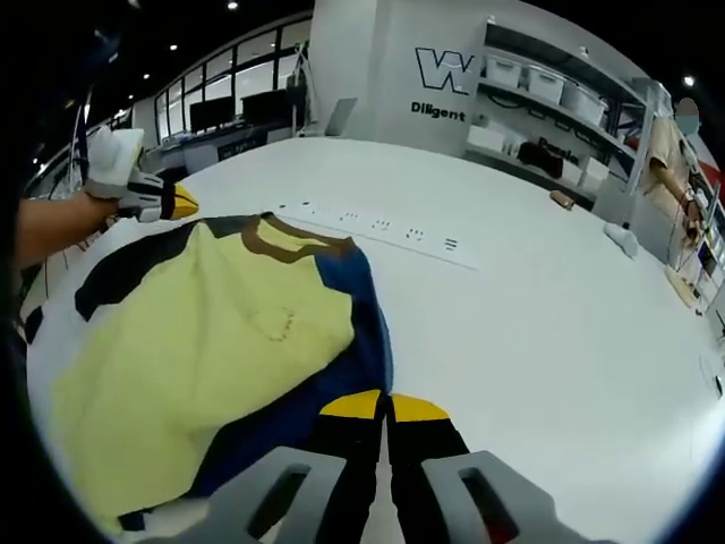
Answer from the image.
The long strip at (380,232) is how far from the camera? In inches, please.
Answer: 10.5 in
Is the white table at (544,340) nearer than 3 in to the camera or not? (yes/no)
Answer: No
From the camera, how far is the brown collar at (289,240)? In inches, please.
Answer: 9.3 in
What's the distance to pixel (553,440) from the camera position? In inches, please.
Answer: 4.0 in
